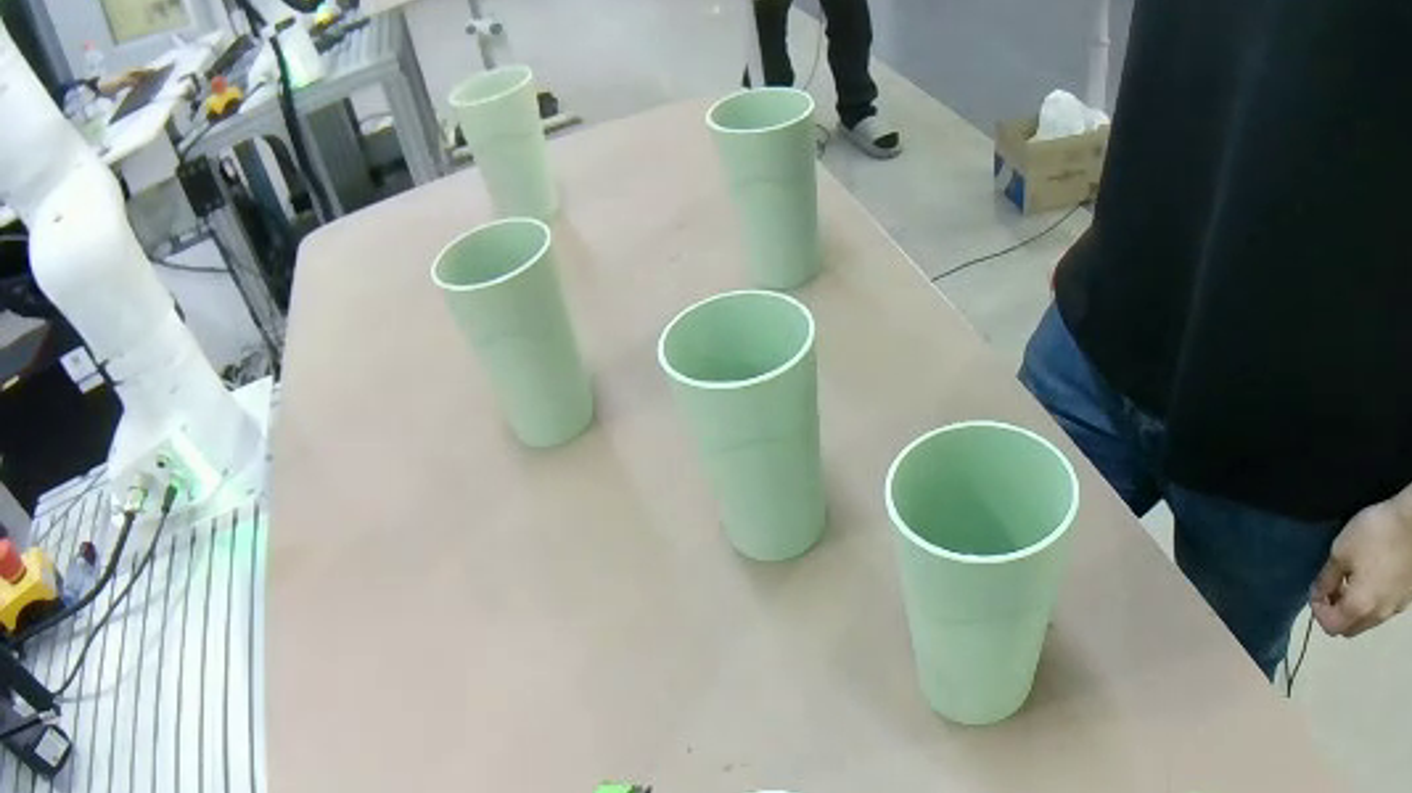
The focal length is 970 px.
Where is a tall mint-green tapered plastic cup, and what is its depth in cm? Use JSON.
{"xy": [984, 498], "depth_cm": 49.5}
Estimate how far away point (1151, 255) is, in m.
0.63
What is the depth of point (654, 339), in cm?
82.7
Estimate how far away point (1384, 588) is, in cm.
54.1
